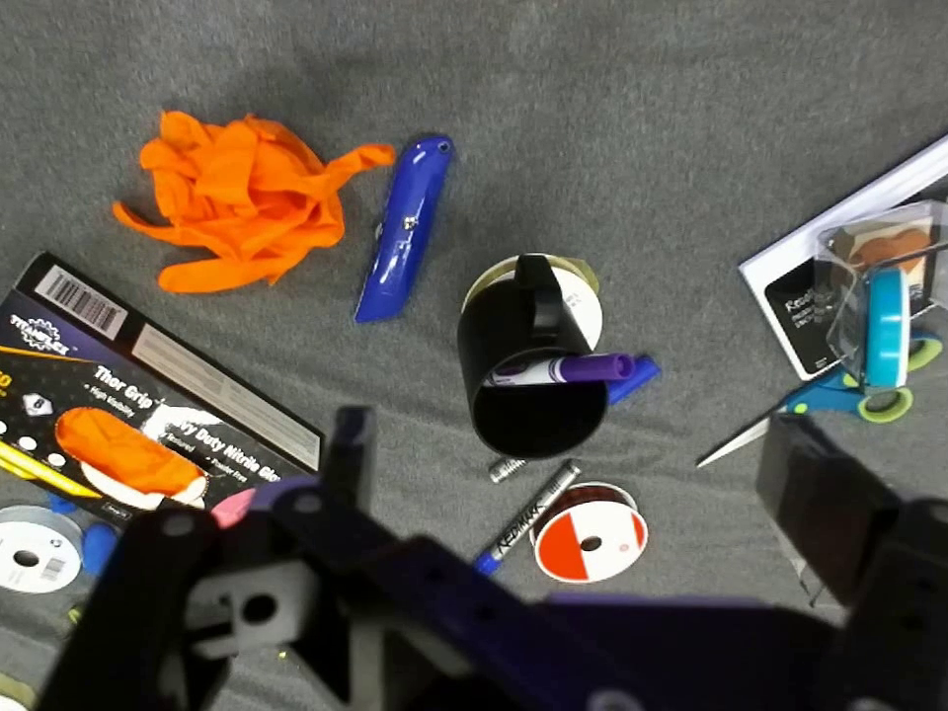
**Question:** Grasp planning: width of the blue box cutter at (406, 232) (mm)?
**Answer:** 33 mm

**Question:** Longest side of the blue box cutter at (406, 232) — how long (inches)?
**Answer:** 5.2 in

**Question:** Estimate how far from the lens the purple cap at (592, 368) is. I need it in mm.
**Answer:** 392 mm

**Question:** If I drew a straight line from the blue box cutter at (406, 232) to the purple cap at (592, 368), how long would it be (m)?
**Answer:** 0.167 m

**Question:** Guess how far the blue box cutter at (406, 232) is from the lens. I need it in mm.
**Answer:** 485 mm

